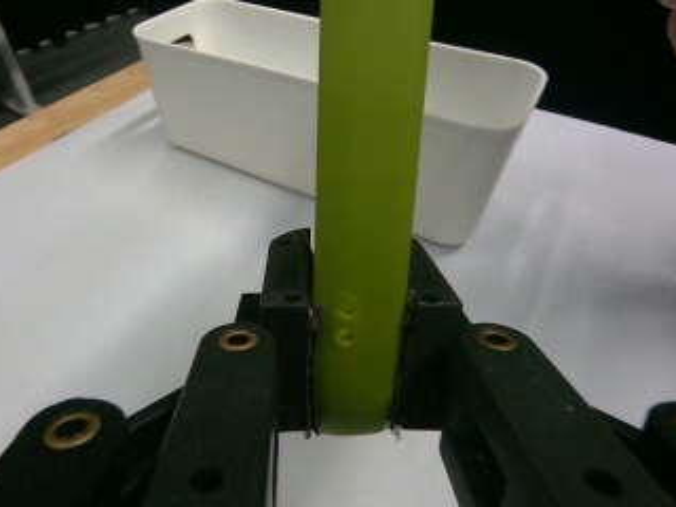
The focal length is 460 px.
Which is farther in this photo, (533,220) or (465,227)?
(533,220)

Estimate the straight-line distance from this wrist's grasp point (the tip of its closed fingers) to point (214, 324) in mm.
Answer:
165

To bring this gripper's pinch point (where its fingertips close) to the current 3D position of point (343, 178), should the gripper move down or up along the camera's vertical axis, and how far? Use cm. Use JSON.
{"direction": "up", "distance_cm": 1.9}

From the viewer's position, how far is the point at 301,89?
11.01 inches

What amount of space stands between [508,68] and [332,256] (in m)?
0.28

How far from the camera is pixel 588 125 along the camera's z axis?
0.44 m

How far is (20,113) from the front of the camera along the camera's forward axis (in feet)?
5.19

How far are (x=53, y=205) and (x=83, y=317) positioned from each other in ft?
0.38

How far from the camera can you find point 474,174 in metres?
0.27

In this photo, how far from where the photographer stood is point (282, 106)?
295mm

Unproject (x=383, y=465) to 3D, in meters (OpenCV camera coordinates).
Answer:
(0.020, 0.097, 0.212)

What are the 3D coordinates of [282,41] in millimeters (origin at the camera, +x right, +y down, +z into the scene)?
(-46, -172, 368)

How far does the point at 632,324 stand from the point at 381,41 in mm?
280

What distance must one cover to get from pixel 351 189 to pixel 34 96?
212.8cm

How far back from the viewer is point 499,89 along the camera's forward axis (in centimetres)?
31.4

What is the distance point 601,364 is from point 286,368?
0.24 metres

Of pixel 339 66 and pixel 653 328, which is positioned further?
pixel 653 328

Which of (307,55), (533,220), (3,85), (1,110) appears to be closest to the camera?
(533,220)

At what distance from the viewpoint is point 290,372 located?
0.08 metres

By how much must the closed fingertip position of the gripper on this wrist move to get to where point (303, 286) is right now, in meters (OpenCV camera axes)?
(-0.006, -0.001, -0.028)

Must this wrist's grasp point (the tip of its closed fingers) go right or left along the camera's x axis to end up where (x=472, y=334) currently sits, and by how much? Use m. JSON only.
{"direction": "right", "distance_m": 0.022}

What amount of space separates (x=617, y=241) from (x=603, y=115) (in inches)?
10.38

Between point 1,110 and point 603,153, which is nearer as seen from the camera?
point 603,153

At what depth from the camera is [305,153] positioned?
1.028ft

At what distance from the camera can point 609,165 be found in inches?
15.58

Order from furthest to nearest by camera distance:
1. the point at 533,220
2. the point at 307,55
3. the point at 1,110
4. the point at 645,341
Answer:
the point at 1,110
the point at 307,55
the point at 533,220
the point at 645,341

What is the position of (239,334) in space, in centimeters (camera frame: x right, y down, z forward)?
(-1.6, 1.3, 7.4)
